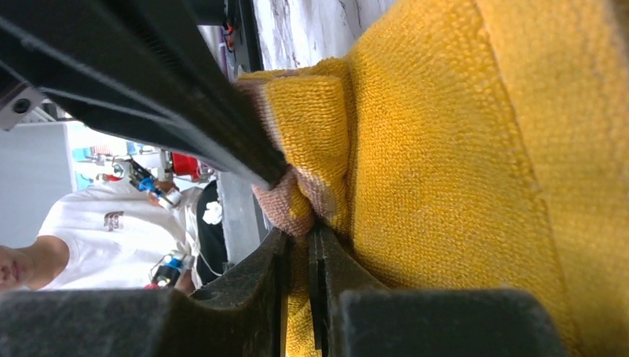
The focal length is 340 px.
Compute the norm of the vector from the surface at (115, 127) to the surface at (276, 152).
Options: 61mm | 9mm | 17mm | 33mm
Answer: 61mm
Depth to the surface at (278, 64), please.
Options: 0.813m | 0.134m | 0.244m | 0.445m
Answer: 0.244m
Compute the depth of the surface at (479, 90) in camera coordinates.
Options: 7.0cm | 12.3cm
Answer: 7.0cm
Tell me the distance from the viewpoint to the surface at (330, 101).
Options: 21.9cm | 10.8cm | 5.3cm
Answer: 10.8cm
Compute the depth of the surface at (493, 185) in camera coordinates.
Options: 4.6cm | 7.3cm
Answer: 7.3cm
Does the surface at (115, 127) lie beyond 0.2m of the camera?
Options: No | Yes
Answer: No
